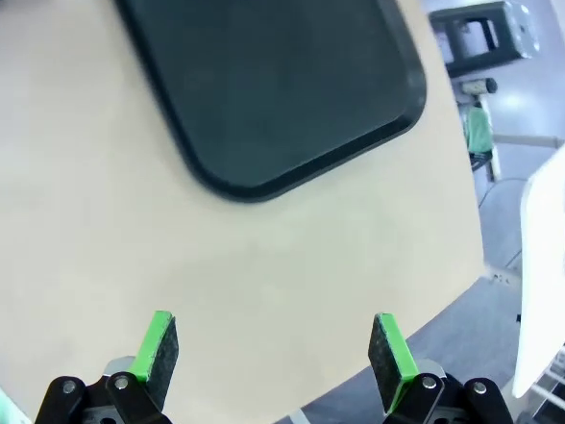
In terms of distance to the camera, between point (x=378, y=421) and point (x=401, y=51) the larger belongs to point (x=378, y=421).
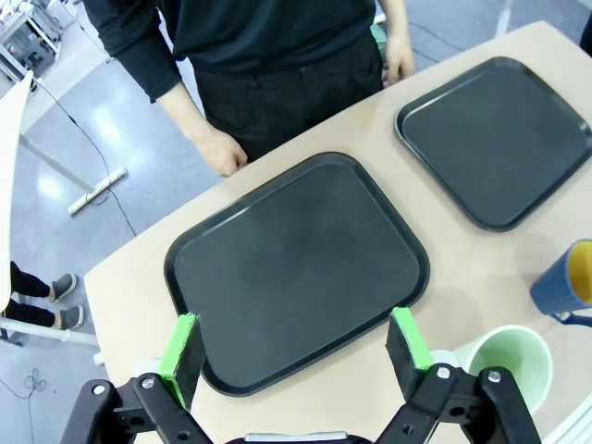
In terms of distance to the camera, between point (x=55, y=244) and point (x=141, y=73) the larger belongs to point (x=55, y=244).
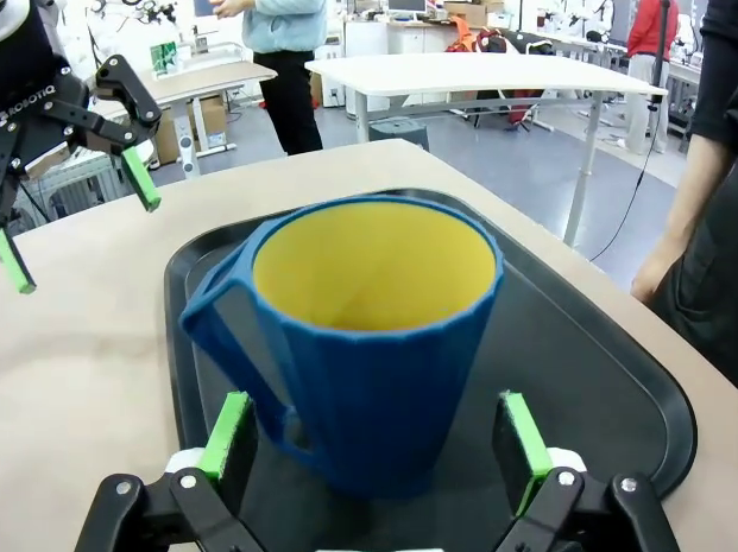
In terms of distance to the camera, between point (x=521, y=202) and point (x=391, y=245) the larger belongs to point (x=521, y=202).
